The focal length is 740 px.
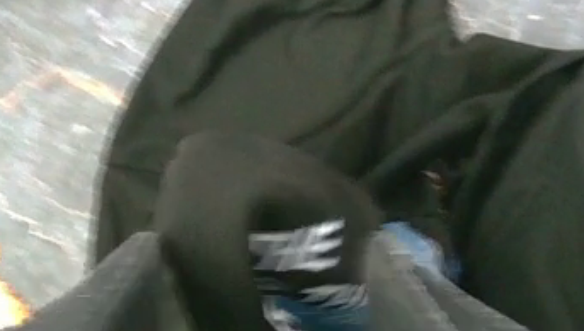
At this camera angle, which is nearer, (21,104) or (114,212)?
(114,212)

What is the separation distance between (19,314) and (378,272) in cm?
11.4

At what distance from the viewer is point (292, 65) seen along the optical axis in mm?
368

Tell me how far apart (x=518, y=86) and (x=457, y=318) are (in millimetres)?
202

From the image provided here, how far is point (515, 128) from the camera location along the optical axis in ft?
0.931

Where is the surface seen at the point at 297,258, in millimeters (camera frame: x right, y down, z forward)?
(1, 22, 174)

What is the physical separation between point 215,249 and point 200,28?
25.2cm

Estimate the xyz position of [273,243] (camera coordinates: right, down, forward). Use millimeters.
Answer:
(-4, 18, 172)

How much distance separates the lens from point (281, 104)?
1.188ft

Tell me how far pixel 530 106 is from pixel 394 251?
0.562 feet

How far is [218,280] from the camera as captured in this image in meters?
0.156

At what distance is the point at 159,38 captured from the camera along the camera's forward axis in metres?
0.413

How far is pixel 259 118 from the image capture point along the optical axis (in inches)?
14.35

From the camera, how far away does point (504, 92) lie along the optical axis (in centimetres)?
29.4

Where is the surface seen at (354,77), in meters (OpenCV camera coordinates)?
(0.029, -0.041, 0.347)

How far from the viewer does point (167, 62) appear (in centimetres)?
39.4

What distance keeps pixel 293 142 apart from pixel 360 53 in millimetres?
53

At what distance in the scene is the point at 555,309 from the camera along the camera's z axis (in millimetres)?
247
